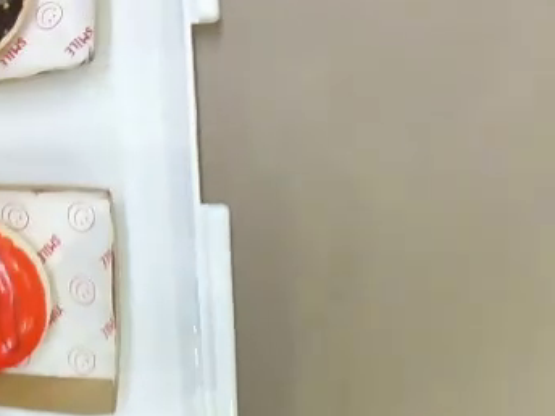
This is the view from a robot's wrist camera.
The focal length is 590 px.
Along the camera's viewing axis, pixel (166, 116) is 32.1 cm out.
The camera is separated from pixel (308, 307) by 34.4 cm.
The camera depth at pixel (473, 83) is 33.5 cm.
Taking depth into account, pixel (291, 252) and pixel (526, 329) are 16.2 cm apart.
The z-distance from the camera to pixel (533, 353) is 35.1 cm.
The camera depth at pixel (291, 252) is 34.0 cm.
Along the camera's viewing axis, pixel (265, 379) is 34.7 cm out.
